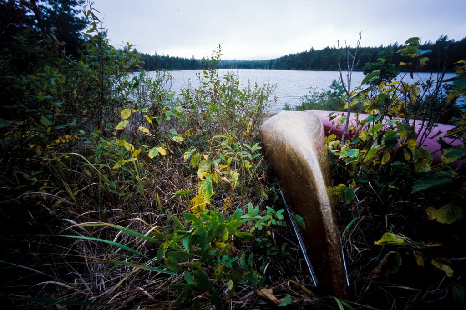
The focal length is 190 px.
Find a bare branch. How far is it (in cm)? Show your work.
Position in the image: (348, 82)
Edges: (341, 148), (360, 32)
Size in pixels = √((360 − 341)² + (148 − 32)²) = 118 px
True size ≈ 91.3 cm
Depth = focal length × true size ÷ size in pixels = 190 × 91.3 ÷ 118 = 147.0 cm
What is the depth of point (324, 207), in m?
1.057
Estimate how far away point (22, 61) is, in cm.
153.9
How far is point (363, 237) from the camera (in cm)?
124.7
